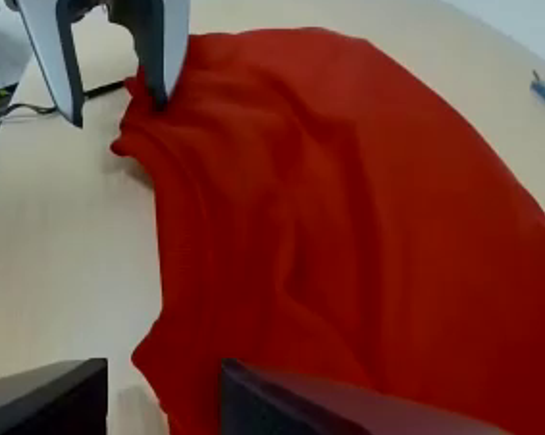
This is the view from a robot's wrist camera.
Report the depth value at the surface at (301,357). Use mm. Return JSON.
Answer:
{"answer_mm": 120}
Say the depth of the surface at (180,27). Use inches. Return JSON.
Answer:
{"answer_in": 6.3}
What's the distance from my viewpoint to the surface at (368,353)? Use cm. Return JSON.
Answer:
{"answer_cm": 12.6}
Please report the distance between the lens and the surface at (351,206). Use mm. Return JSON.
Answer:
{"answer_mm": 172}
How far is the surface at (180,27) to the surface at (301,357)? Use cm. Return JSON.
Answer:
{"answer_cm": 19.5}
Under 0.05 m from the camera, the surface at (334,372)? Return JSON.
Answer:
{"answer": false}
